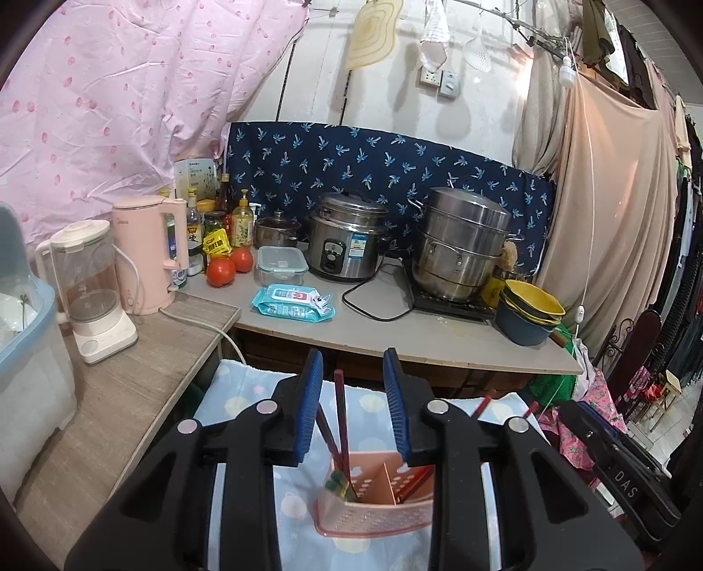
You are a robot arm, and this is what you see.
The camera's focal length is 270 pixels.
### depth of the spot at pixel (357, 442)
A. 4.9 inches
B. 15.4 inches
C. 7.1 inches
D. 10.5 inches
B

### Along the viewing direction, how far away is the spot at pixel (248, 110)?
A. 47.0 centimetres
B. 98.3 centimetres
B

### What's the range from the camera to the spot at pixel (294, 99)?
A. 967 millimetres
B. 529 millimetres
A

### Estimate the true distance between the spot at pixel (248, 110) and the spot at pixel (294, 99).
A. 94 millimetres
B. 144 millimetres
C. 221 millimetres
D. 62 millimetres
C

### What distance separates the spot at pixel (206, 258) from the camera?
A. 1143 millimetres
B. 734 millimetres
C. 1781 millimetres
B

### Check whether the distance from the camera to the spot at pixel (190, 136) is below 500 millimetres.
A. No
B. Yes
A

